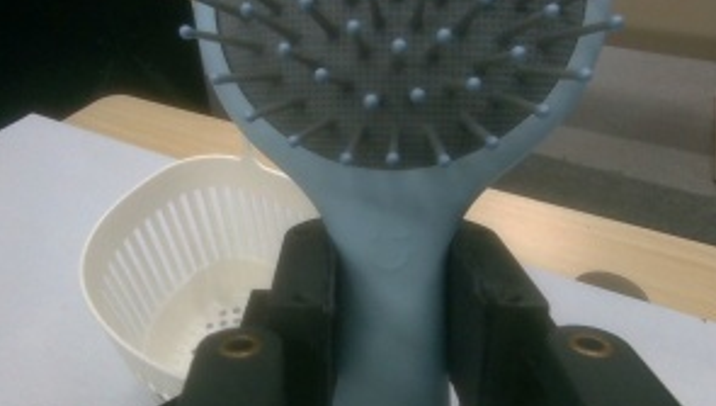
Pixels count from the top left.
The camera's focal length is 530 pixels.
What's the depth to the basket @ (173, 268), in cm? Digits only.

29.1

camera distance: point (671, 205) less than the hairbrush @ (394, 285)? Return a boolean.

false

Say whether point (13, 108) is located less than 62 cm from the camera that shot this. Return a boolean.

false

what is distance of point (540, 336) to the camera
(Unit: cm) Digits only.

7.4

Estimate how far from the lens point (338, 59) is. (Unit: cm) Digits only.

8.5

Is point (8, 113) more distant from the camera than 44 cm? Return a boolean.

true

